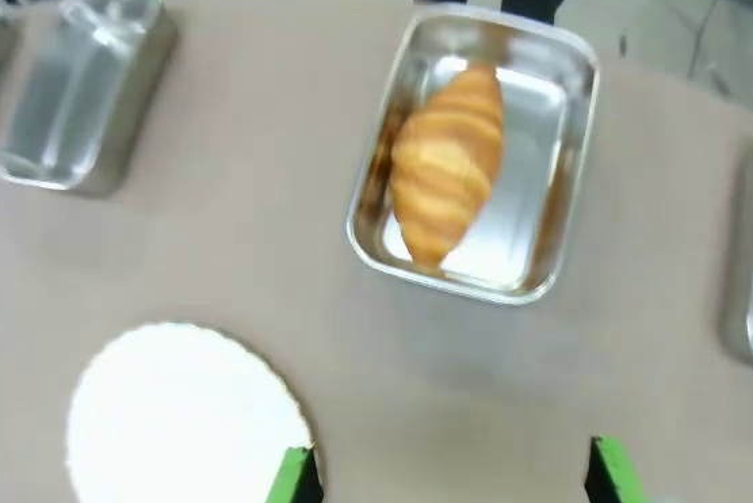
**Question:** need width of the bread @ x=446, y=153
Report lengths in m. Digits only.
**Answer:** 0.067

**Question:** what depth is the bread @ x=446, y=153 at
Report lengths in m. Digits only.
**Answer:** 0.278

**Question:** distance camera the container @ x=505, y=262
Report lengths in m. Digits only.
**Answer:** 0.327

